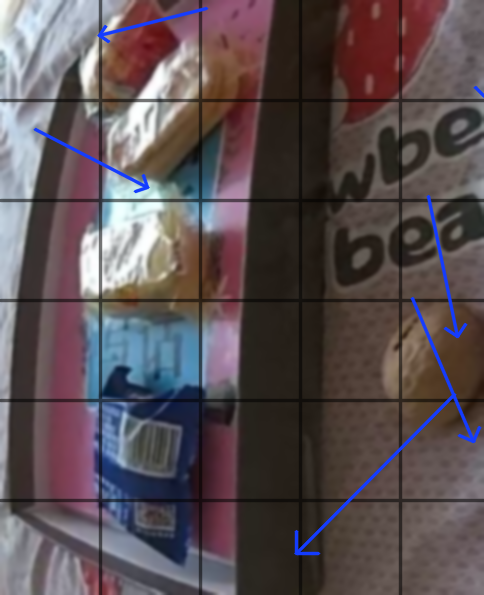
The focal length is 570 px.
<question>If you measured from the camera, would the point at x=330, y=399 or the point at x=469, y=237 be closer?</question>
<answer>The closer one is the point at x=469, y=237.</answer>
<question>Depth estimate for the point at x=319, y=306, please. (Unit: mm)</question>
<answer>It's roughly 204mm from the lens.</answer>
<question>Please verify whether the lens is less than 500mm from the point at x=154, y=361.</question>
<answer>Yep.</answer>
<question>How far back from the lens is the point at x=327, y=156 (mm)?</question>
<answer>The depth is 217mm.</answer>
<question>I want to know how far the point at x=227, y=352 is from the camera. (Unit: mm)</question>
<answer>Approximately 231mm.</answer>
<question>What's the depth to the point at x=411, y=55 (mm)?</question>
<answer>Around 190mm.</answer>
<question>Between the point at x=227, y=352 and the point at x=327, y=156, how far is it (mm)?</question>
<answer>Somewhere around 87mm.</answer>
